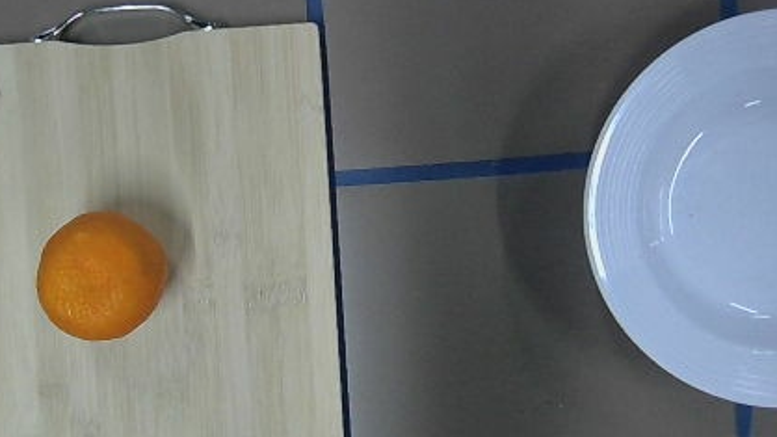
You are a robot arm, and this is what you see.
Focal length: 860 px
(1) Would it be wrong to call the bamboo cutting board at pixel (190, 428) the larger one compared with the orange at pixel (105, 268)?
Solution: no
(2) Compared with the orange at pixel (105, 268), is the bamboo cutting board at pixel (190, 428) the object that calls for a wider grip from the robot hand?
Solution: yes
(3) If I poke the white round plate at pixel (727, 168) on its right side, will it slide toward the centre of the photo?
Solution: yes
